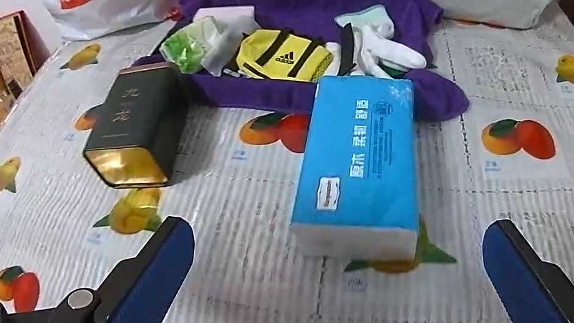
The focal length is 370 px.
Prompt: Is the blue tissue pack located at column 356, row 207 narrow enough for a parallel gripper with a 20 centimetres stroke? Answer yes or no.
Response: Yes

Prompt: how far and which way, in camera directions (left/right, up/down, forward/back), is the purple towel located at column 309, row 13 from the blue tissue pack located at column 356, row 207?
Response: 6 centimetres left, 21 centimetres up and 28 centimetres forward

